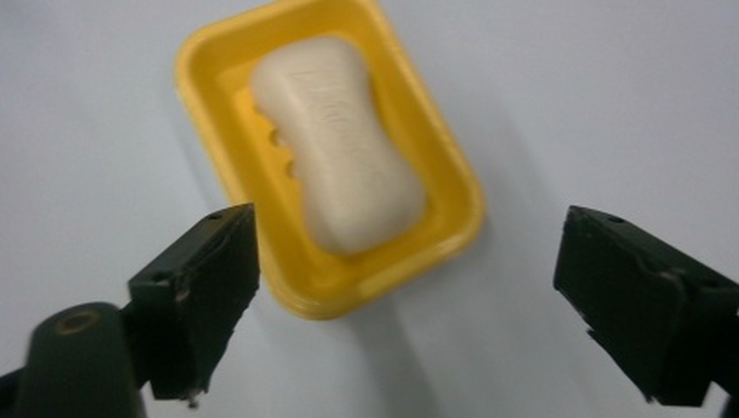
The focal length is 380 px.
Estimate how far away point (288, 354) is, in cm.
16.9
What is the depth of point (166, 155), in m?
0.18
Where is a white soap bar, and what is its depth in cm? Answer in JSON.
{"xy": [309, 82], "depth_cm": 14.9}
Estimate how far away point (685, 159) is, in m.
0.21
